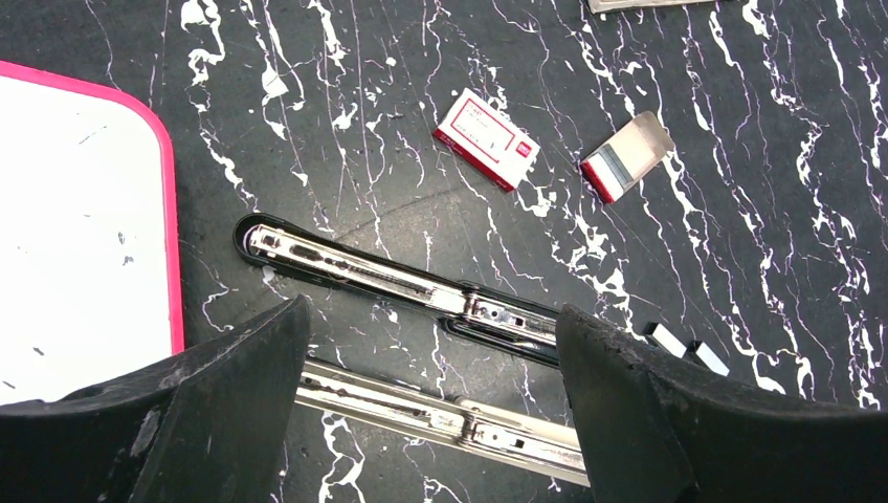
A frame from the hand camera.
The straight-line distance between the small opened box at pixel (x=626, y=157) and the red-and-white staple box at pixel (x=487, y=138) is 0.118 m.
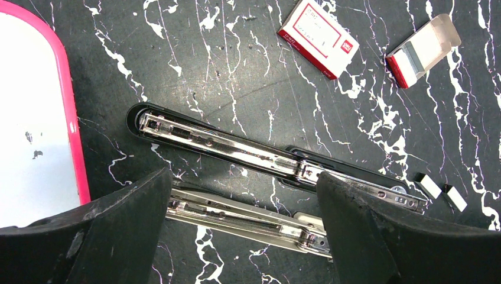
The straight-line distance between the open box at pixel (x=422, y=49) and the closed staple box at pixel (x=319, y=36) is 0.121 m.
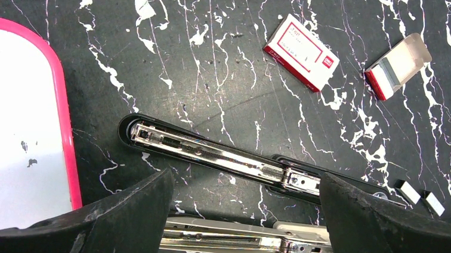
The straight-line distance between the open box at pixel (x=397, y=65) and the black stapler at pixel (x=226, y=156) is 0.215 m.
